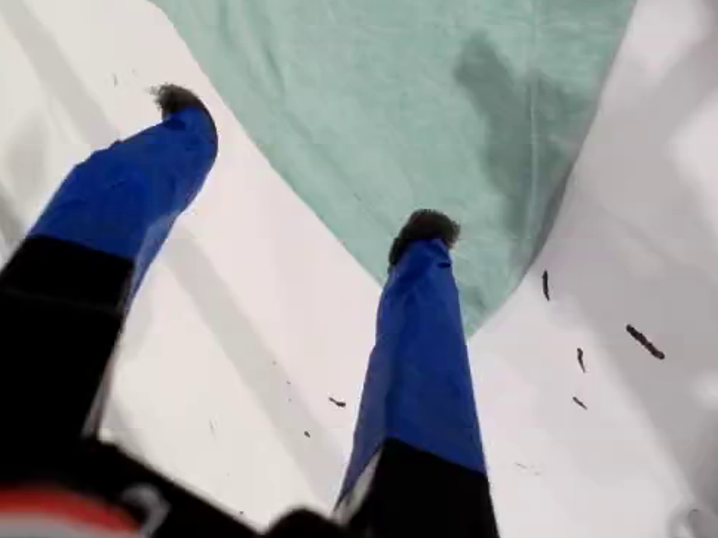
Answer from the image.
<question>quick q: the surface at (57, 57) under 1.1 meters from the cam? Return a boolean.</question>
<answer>true</answer>
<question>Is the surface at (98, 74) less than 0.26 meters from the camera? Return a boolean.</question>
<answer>false</answer>
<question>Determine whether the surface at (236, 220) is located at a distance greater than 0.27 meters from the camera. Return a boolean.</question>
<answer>true</answer>
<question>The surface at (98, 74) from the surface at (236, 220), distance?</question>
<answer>0.152 meters</answer>
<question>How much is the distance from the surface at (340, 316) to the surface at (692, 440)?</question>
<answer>0.162 meters</answer>
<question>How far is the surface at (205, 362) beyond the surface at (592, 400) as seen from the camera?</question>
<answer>0.164 meters</answer>
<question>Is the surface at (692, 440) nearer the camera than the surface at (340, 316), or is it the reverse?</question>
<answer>the surface at (692, 440)</answer>
